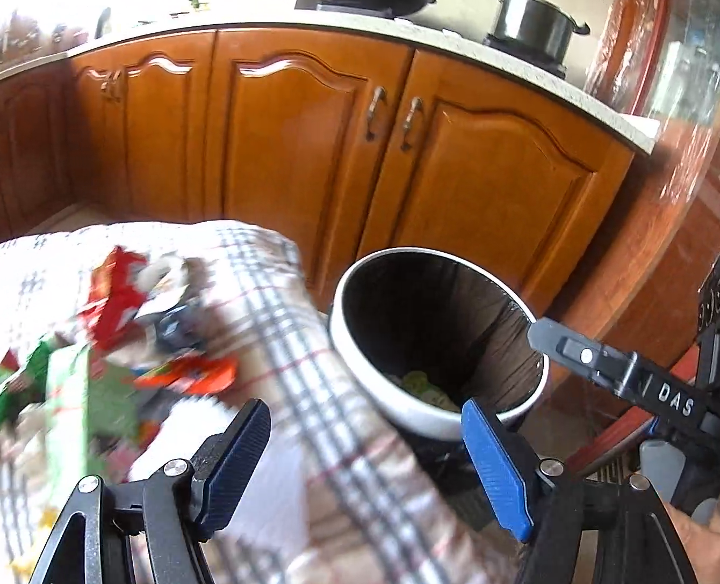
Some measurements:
Find the depth of the surface at x=314, y=213. [cm] -> 72.9 cm
Measure how much further back the surface at x=343, y=67 is relative to the surface at x=356, y=293. [cm] -> 22.3 cm
Based on this photo, what's the distance between the surface at x=356, y=293 and the surface at x=343, y=67, in cm? -> 48.4 cm
